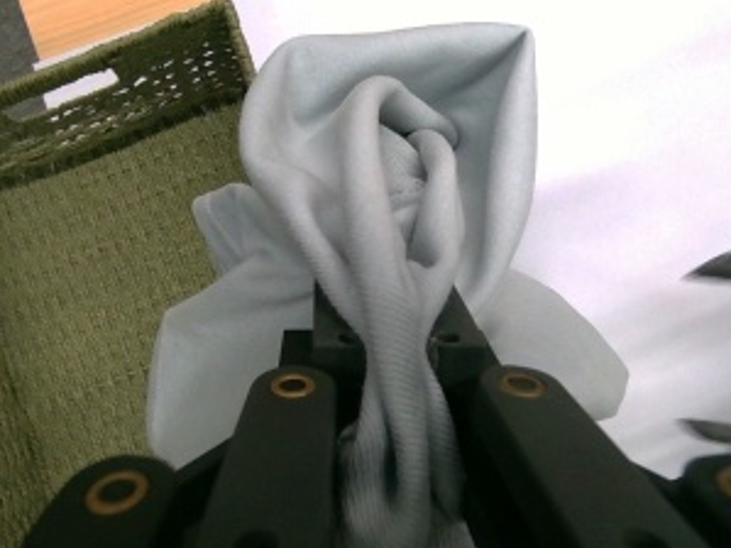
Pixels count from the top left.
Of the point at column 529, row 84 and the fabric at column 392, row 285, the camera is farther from the point at column 529, row 84.
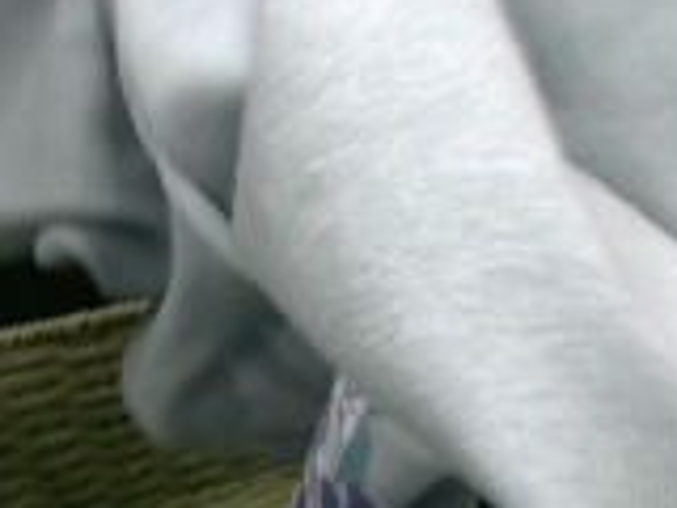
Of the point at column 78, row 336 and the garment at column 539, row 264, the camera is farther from the point at column 78, row 336.
